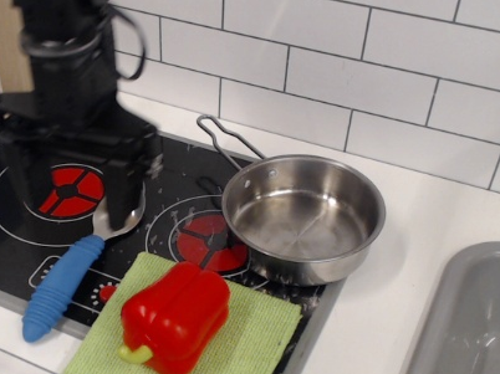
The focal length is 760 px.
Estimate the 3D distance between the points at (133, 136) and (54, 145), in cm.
5.4
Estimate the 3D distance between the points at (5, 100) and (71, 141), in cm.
4.3
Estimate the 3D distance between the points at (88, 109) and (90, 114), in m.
0.004
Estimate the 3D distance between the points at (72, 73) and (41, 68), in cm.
1.8
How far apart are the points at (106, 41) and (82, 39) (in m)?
0.028
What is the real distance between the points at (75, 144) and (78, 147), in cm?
0.3
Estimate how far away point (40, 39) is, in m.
0.367
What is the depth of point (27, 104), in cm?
41.3
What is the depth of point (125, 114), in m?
0.403
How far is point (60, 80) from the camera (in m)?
0.379
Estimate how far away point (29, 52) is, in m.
0.366
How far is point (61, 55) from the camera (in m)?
0.362
